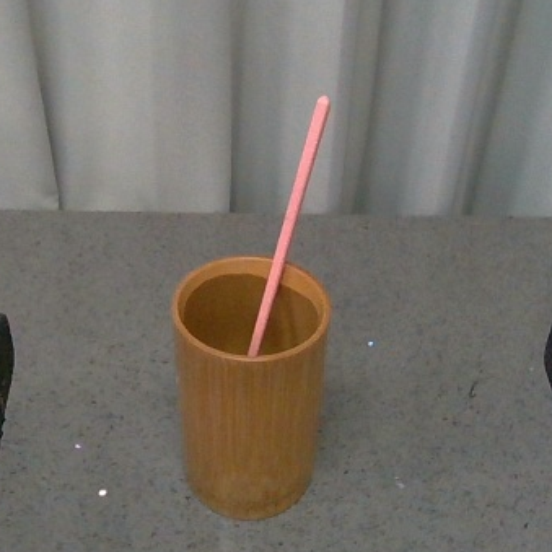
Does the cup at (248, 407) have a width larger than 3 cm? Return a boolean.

true

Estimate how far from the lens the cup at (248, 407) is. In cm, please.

about 32.2 cm

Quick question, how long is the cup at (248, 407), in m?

about 0.148 m

